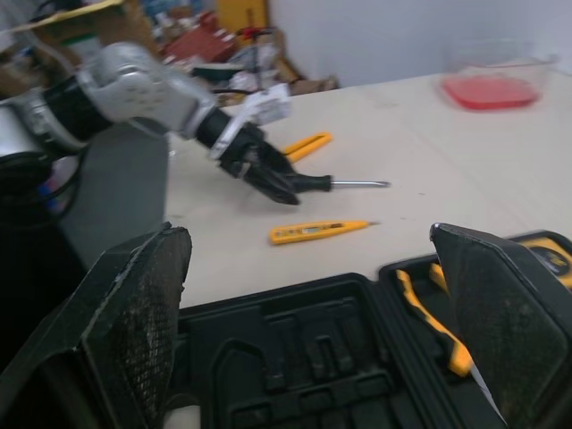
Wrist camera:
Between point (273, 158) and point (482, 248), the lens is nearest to point (482, 248).
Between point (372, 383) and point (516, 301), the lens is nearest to point (516, 301).
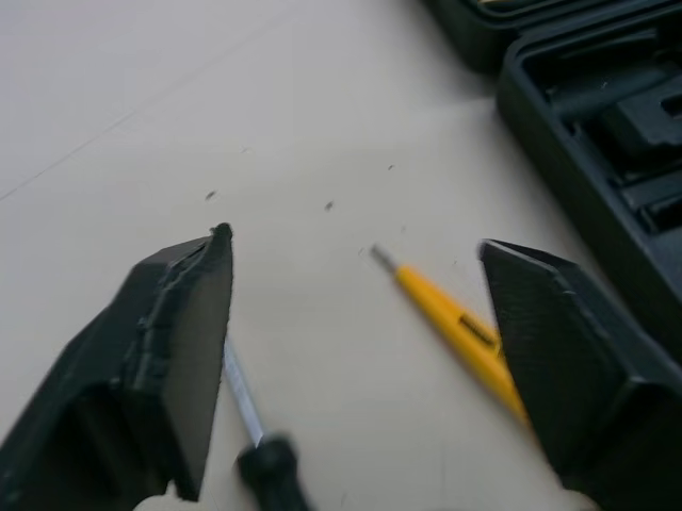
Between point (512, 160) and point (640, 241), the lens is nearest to point (640, 241).
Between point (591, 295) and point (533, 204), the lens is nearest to point (591, 295).
